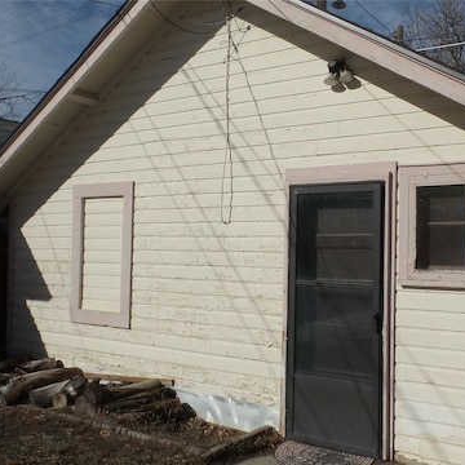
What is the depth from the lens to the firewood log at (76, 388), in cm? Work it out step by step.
Opposite edges: (83, 376), (68, 398)
Actual size across the line of sight: about 29.5 cm
Apparent size = sqrt((83 - 68)^2 + (398 - 376)^2) = 27 px
Focal length: about 570 px
Distance = focal length * actual size / apparent size = 570 * 29.5 / 27 = 622.8 cm
